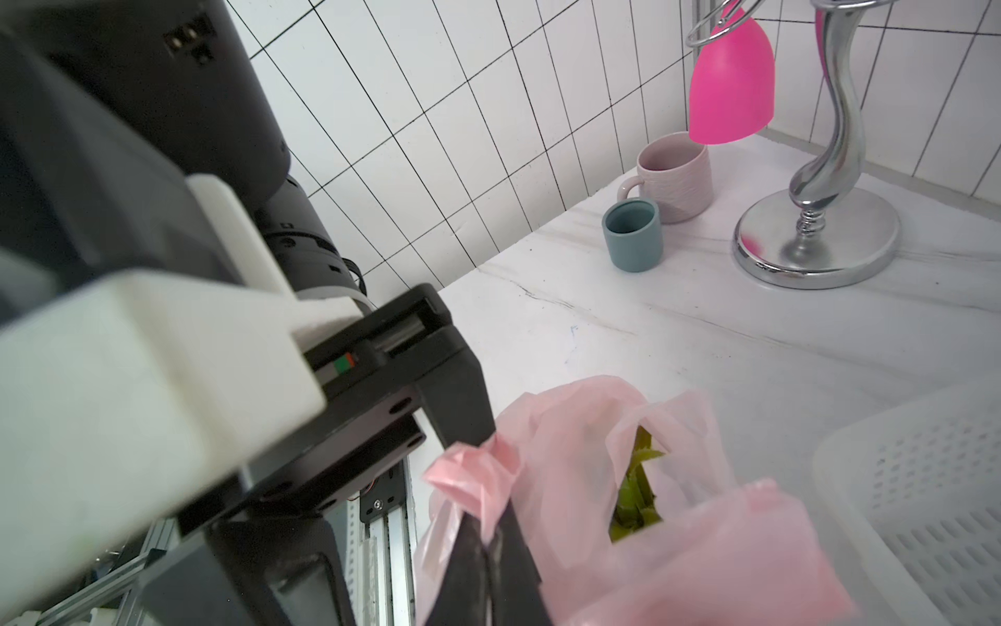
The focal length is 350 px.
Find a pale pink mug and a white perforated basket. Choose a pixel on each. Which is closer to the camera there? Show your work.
Pale pink mug: pixel (672, 161), depth ≈ 52.5 cm
White perforated basket: pixel (894, 498), depth ≈ 25.8 cm
Depths: 25.8 < 52.5
Closer: white perforated basket
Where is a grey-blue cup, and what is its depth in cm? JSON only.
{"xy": [631, 223], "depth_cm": 51.0}
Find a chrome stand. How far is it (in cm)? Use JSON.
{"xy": [801, 246], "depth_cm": 40.8}
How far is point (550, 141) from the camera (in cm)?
63.8
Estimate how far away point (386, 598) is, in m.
0.404
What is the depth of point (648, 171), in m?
0.498
